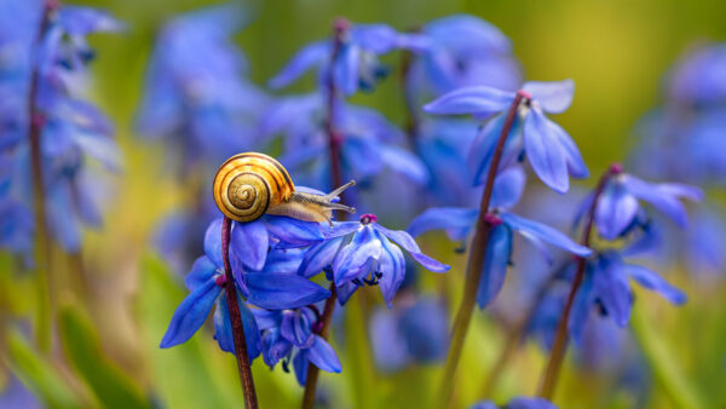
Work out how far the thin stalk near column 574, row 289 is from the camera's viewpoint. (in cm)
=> approximately 16.5 cm
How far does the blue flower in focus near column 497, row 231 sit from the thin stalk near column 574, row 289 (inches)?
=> approximately 0.7 in
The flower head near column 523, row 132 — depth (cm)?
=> approximately 15.5 cm
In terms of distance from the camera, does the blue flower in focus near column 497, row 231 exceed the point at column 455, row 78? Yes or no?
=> no
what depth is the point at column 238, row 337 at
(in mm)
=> approximately 141 mm
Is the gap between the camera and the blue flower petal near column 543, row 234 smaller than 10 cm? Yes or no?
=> no
